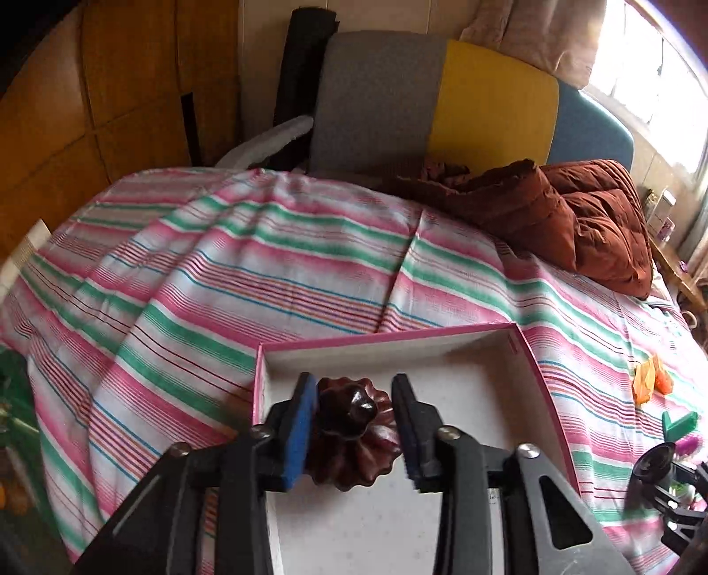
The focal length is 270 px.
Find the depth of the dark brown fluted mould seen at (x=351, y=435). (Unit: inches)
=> 4.0
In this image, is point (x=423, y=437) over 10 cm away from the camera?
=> no
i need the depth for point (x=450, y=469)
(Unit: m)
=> 0.062
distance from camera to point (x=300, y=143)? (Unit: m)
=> 0.788
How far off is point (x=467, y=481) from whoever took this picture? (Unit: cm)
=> 5.4
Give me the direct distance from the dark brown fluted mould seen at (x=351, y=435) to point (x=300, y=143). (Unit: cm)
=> 93.6
